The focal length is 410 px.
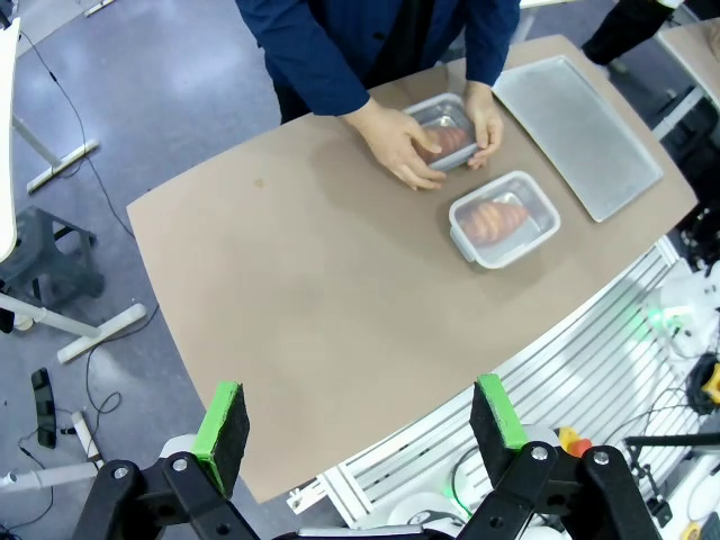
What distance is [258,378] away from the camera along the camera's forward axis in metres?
0.623

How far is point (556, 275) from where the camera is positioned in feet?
2.292

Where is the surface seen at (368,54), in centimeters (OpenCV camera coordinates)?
(1.7, -42.3, 70.1)

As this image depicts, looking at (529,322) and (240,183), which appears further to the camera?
(240,183)

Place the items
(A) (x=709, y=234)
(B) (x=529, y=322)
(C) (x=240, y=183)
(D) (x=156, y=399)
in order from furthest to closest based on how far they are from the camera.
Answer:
(A) (x=709, y=234) > (D) (x=156, y=399) > (C) (x=240, y=183) > (B) (x=529, y=322)

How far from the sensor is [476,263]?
69.9 cm

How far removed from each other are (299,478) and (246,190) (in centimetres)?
50.2

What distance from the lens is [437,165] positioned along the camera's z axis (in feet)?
2.354

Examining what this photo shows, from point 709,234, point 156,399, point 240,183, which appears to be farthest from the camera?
point 709,234

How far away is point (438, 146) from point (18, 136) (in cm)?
256.8

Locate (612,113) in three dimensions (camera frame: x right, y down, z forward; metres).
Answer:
(0.635, -0.410, 0.831)

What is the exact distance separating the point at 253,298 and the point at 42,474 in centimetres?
110.2

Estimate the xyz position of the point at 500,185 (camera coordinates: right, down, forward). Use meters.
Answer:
(0.250, -0.162, 0.686)

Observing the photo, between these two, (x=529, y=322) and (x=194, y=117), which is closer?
(x=529, y=322)

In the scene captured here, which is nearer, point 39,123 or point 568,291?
point 568,291

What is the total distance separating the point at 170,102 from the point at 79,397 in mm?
1505

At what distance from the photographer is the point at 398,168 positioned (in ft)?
2.172

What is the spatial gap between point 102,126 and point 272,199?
1.765 meters

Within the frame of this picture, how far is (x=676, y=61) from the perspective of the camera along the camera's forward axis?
2.246m

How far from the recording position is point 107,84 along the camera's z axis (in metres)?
1.875

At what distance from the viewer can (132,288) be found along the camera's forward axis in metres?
1.555

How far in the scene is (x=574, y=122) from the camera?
81.4 centimetres

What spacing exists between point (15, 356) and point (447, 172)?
2012 millimetres
